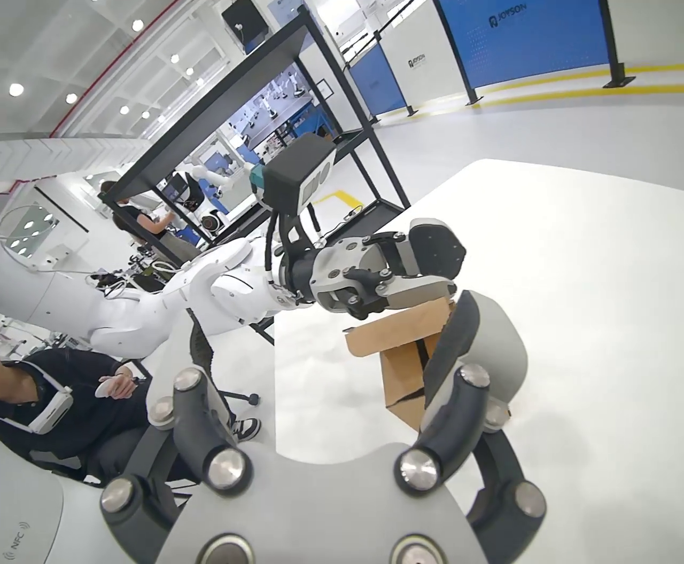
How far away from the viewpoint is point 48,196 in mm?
3850

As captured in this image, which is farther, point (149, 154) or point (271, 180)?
point (149, 154)

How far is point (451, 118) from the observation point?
7.981ft

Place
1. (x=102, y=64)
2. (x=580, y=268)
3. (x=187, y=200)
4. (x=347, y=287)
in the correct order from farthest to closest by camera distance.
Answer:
(x=102, y=64)
(x=187, y=200)
(x=580, y=268)
(x=347, y=287)

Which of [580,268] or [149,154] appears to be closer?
[580,268]

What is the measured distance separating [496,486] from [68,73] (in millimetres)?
7392

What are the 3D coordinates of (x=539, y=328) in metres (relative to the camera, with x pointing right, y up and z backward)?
(0.221, -0.049, -0.258)

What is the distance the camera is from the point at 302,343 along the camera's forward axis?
0.473 metres

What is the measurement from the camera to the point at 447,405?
0.231 feet

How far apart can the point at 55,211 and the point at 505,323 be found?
18.948 ft

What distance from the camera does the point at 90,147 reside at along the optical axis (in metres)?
4.785

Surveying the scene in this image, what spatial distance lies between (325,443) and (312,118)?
3.752 meters

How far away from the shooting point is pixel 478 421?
6.6cm

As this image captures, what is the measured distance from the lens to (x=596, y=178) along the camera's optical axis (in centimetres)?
33.4

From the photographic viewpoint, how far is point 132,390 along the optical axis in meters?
0.861

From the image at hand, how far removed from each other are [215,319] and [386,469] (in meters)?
0.344

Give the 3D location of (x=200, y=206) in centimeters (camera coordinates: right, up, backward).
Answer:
(-98.8, 57.0, -196.2)
